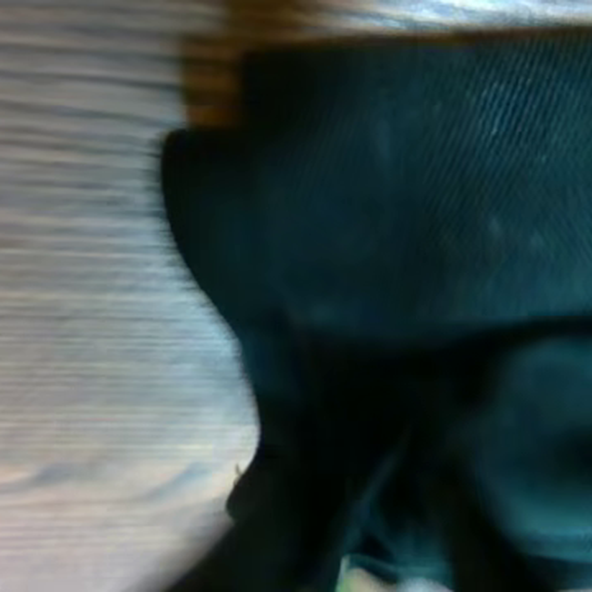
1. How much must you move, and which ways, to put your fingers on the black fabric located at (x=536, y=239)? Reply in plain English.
Head 3.0 centimeters to the right, 4.0 centimeters up and 1.9 centimeters forward.
